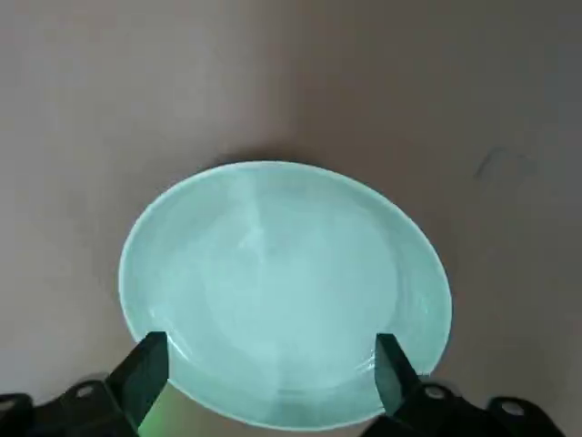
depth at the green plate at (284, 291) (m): 0.22
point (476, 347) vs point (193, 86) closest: point (193, 86)
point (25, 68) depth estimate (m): 0.19
